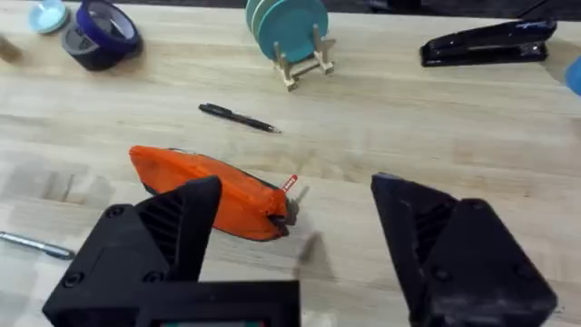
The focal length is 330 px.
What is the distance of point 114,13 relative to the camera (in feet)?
1.989

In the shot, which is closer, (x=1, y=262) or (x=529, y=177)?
(x=529, y=177)

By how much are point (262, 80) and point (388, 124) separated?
0.717 feet

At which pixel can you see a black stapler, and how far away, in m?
[489, 41], 0.485 m

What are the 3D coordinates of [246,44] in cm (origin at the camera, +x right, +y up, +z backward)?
(-8.6, 20.3, -59.2)

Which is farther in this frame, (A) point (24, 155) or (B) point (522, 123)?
(A) point (24, 155)

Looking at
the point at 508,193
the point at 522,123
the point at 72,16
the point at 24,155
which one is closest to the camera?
the point at 508,193

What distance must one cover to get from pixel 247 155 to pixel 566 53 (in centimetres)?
51.4

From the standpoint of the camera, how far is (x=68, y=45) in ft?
1.905

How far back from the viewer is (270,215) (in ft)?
1.335

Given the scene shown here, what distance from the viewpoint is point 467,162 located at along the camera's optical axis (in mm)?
465

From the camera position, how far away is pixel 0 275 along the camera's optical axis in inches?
19.14

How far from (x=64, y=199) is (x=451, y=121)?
1.986 ft

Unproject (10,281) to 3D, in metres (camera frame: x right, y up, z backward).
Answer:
(-0.412, -0.178, -0.481)

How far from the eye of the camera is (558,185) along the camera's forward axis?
0.438 metres

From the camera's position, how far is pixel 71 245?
490mm

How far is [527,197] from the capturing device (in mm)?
437

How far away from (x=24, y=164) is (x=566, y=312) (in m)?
0.803
